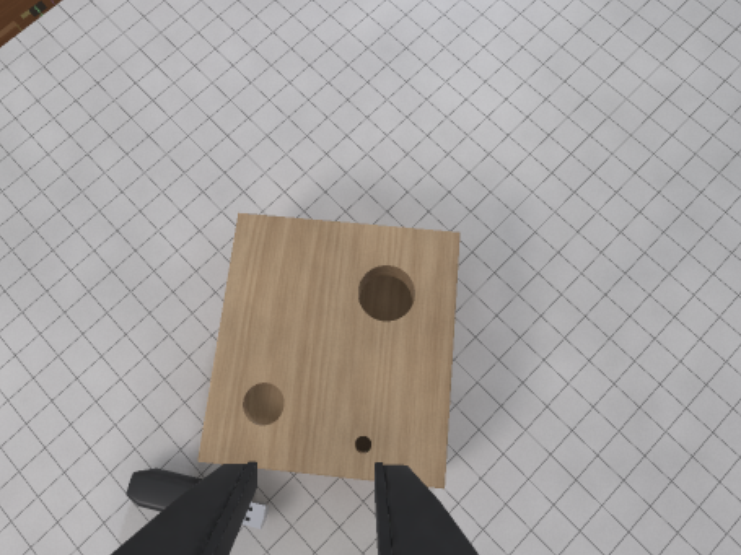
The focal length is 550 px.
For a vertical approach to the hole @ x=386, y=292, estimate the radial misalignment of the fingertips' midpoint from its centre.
57 mm
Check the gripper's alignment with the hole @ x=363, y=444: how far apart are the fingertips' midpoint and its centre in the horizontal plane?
10 mm
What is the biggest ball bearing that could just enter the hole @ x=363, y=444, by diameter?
6 mm
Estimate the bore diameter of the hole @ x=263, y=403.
14 mm
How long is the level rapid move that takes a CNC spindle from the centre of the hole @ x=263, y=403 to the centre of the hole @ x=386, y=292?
58 mm
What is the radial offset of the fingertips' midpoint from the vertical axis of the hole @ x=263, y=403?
29 mm
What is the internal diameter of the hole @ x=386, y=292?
21 mm
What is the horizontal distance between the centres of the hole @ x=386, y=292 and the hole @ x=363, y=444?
53 mm
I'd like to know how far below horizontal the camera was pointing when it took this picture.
77°
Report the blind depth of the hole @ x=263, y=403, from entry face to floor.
6 mm
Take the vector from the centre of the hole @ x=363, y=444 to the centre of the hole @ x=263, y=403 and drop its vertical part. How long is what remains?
37 mm
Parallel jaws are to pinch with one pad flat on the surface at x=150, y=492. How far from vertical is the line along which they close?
1°
